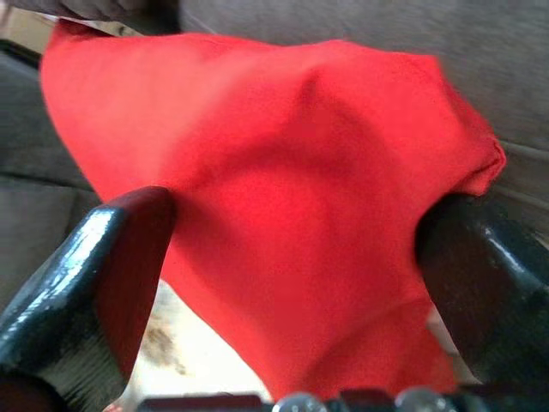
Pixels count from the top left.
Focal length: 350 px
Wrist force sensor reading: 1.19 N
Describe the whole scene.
A large piece of bright fabric, red in colour, fills the middle of the view between two shiny black gripper fingers. Behind it is a dark grey upholstered surface, and a pale patch with brownish marks shows below the fabric. The picture is somewhat blurry.
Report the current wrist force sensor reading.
The wrist force sensor reads 1.19 N.
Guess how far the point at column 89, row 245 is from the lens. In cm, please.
6.2 centimeters
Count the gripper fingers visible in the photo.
There are two gripper fingers visible.
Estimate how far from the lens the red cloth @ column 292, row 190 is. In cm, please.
9.0 centimeters
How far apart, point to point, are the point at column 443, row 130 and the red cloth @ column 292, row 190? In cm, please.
3.9 centimeters
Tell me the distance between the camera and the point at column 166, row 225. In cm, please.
9.2 centimeters
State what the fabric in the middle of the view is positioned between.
The fabric is between the two black gripper fingers.
